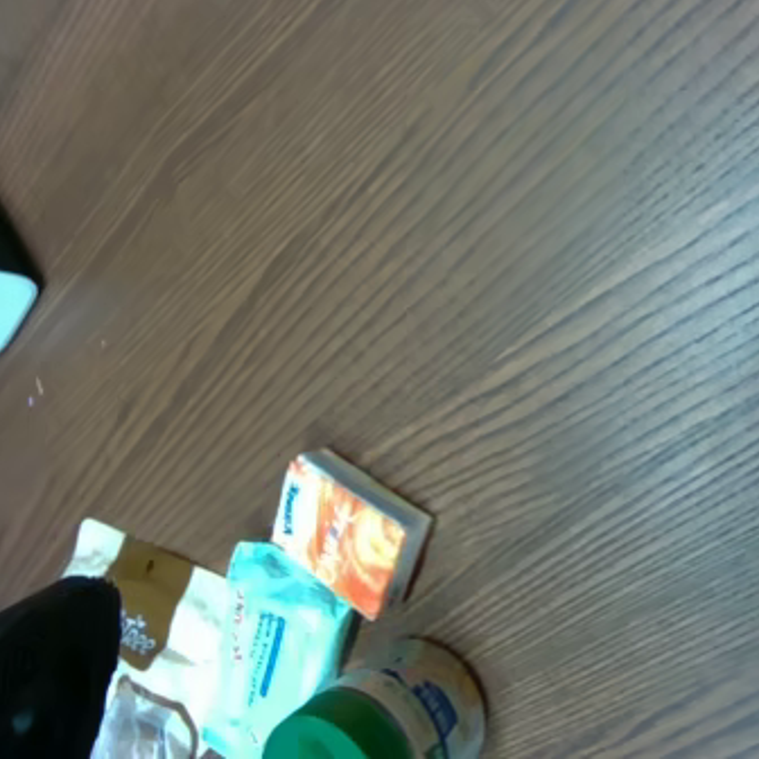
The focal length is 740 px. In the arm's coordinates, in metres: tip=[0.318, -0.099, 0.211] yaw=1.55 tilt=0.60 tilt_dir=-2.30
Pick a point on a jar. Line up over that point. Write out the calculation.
Jar: pixel (400, 710)
Spot straight below the gripper: (733, 412)
Error right in the image ≈ -0.123 m
Error up in the image ≈ -0.129 m
Image right, in the arm's axes = (cos(yaw), sin(yaw)) = (cos(1.55), sin(1.55)) = (0.021, 1.000)
Image up, in the arm's axes = (-sin(yaw), cos(yaw)) = (-1.000, 0.021)
Move = error right × image right + error up × image up = -0.123 × (0.021, 1.000) + (-0.129) × (-1.000, 0.021) = (0.126, -0.126) m
Target = tip + move = (0.318, -0.099) + (0.126, -0.126) = (0.444, -0.225) m
Distance to move = √(0.126² + (-0.126)²) = 0.178 m
Lined up before moving (within 0.02 m)? 0.178 ≥ 0.02, so no
